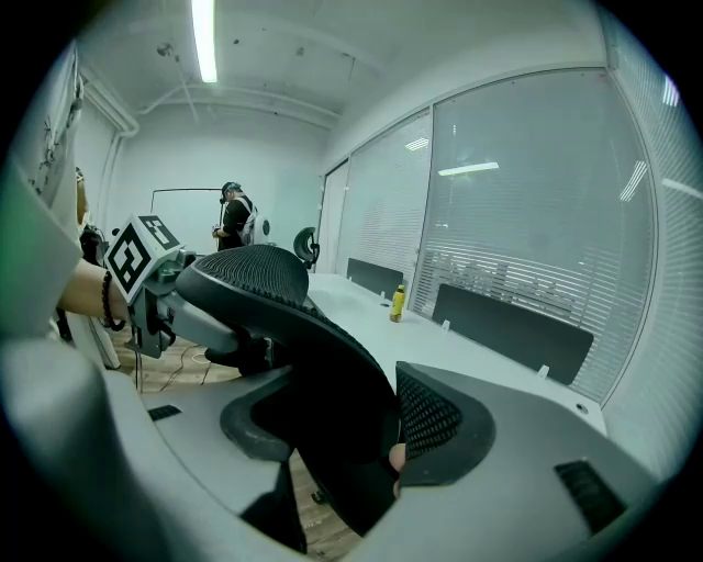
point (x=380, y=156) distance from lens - 5 ft
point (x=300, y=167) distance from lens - 8 ft
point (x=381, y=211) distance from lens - 5 ft
